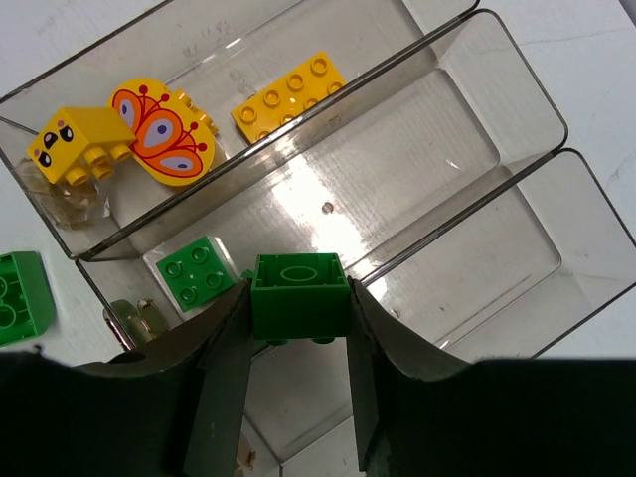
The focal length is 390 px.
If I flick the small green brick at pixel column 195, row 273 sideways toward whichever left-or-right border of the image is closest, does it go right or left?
left
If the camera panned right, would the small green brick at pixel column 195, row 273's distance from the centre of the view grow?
yes
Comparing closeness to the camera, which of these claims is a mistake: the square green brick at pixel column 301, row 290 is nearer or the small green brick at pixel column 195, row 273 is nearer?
the small green brick is nearer
